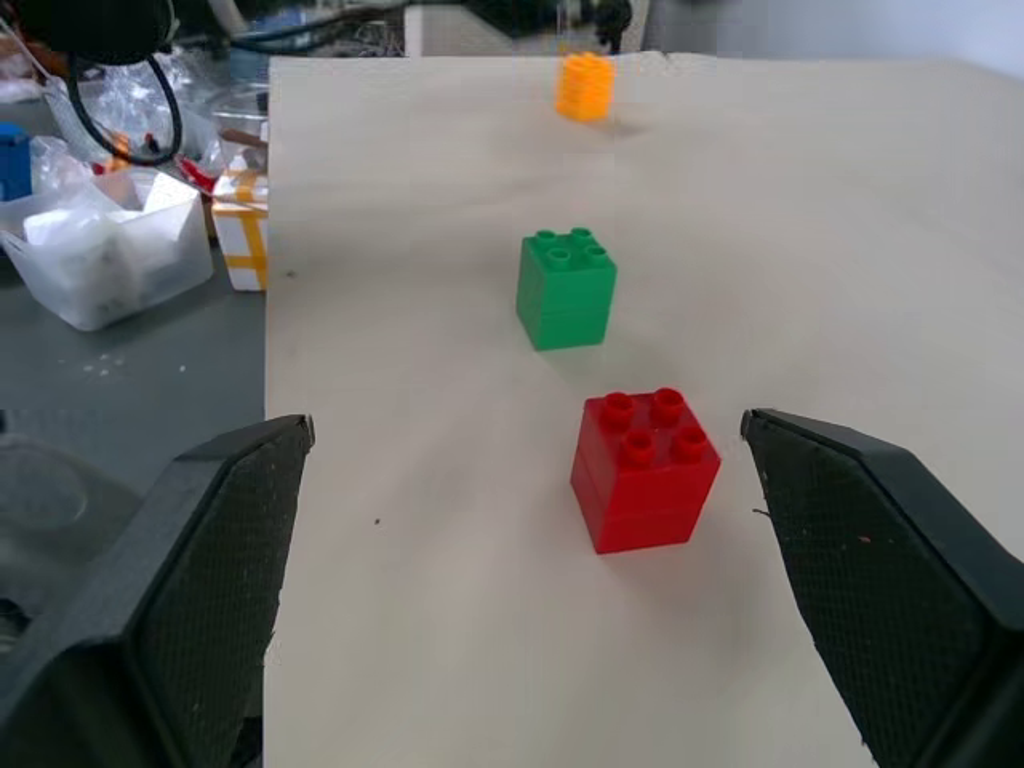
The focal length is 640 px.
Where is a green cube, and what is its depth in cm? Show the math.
Location: (567, 272)
Opposite edges: (566, 234), (566, 346)
Size in the image = 346 - 234 = 112 px
Real size ≈ 4.7 cm
Depth = focal length · real size / size in the image = 640 · 4.7 / 112 = 26.9 cm
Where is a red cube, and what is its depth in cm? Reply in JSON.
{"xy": [645, 468], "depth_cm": 17.4}
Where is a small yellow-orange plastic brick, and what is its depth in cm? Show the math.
Location: (588, 76)
Opposite edges: (580, 118), (591, 54)
Size in the image = √((591 - 580)² + (118 - 54)²) = 65 px
Real size ≈ 5.0 cm
Depth = focal length · real size / size in the image = 640 · 5.0 / 65 = 49.2 cm
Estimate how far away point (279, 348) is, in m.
0.263
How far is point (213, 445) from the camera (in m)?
0.082
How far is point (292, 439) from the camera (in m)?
0.095
